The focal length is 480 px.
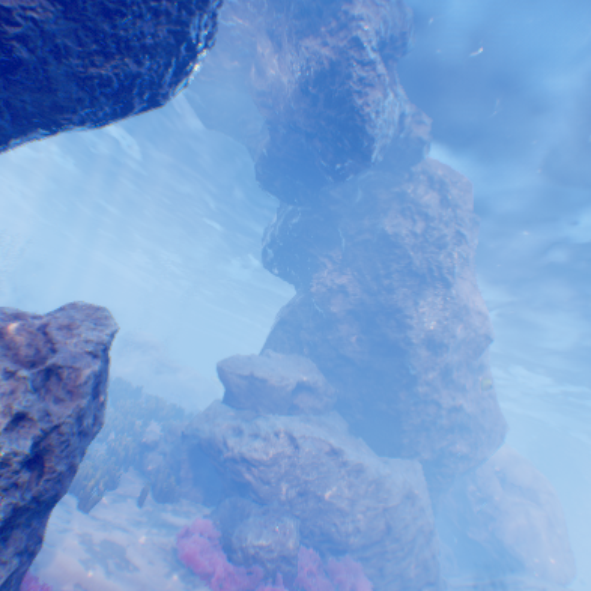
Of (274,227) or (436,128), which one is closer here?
(436,128)

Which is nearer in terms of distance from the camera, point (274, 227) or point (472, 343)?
point (472, 343)

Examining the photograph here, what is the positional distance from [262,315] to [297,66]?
1670 inches

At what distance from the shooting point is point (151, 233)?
1532 inches

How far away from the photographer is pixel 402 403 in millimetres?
15329

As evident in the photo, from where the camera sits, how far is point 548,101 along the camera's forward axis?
11.7 meters

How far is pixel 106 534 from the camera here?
9703 millimetres

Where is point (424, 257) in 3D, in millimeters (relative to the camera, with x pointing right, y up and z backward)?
(4019, 1192, -14873)

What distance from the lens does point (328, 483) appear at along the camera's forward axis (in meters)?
12.9

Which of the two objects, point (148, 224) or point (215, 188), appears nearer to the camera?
point (215, 188)

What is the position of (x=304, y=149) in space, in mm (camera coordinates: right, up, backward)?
(255, 4045, -13118)

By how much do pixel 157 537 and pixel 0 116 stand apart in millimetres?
9334

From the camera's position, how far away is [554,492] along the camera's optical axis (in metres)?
23.4

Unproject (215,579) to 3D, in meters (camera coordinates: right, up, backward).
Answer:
(-1.60, -5.69, -9.91)

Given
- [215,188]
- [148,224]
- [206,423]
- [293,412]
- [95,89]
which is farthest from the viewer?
[148,224]

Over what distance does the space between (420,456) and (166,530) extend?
28.6ft

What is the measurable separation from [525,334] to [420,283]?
1499 centimetres

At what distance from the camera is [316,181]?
1418 cm

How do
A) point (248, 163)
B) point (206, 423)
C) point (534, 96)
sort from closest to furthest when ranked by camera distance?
point (534, 96) → point (206, 423) → point (248, 163)

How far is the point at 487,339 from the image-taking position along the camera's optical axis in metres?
16.2

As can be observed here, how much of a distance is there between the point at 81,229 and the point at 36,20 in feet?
156

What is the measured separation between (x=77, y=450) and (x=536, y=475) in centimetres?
2393

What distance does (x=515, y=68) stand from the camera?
11.2 meters
